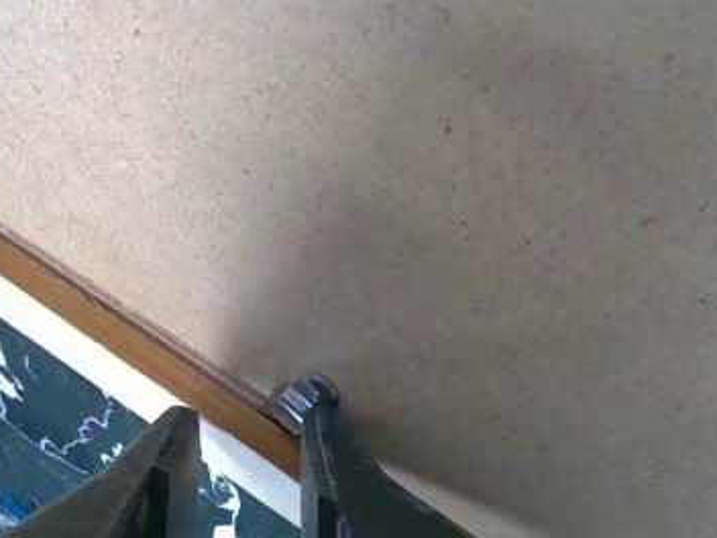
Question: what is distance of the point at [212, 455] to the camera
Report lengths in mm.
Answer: 166 millimetres

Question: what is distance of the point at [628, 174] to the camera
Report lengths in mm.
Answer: 94 millimetres

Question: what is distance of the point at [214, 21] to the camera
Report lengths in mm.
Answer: 111 millimetres

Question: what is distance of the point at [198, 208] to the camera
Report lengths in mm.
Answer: 134 millimetres

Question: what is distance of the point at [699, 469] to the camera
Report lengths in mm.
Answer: 112 millimetres

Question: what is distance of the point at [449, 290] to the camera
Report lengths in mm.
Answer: 116 millimetres

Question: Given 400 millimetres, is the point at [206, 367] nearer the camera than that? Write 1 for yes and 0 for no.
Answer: 1

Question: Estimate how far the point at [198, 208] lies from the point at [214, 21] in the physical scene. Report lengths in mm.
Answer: 32 millimetres

